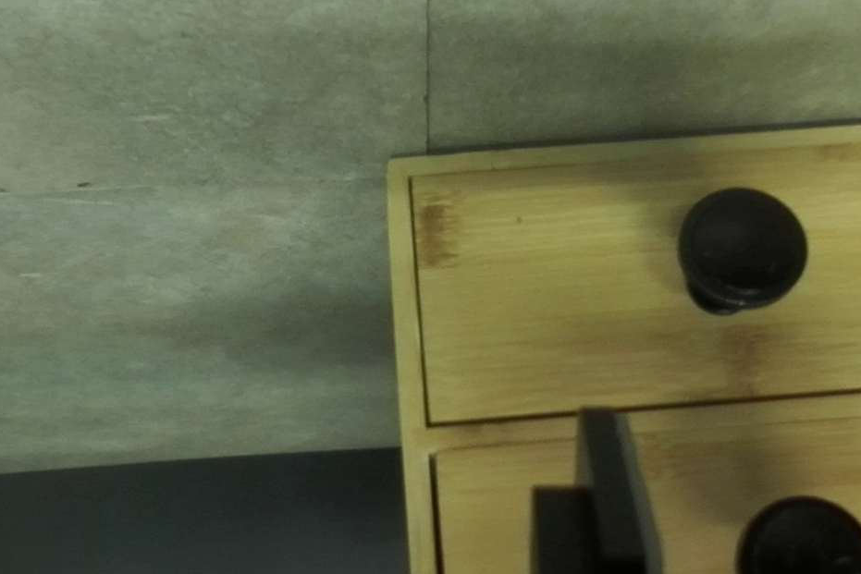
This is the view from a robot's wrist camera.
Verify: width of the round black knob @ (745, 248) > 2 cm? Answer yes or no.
Yes

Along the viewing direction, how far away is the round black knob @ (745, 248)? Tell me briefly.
23.3 cm from the camera.

